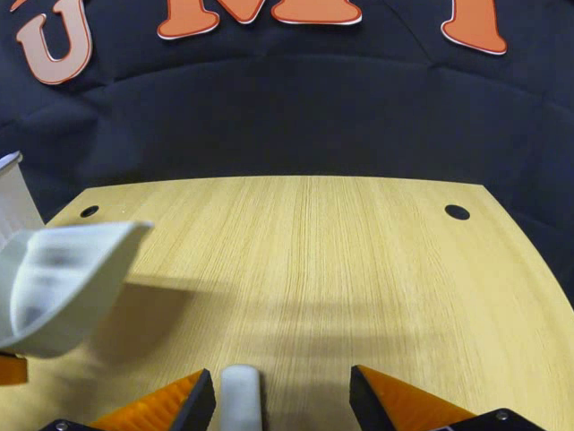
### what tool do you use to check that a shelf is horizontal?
a spirit level

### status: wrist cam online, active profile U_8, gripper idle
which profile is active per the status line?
U_8

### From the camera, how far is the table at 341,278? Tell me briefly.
Measured from the camera, the table at 341,278 is 34.4 cm away.

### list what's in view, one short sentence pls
A wooden table, a pale curved container, a white object at the left edge, a small grey rounded piece, orange and black gripper fingers, and a dark cloth with orange letters.

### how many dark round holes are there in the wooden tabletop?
two

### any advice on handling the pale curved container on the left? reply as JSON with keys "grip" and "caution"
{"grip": "hold it gently by the wall or rim", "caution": "keep it level in case there is something inside"}

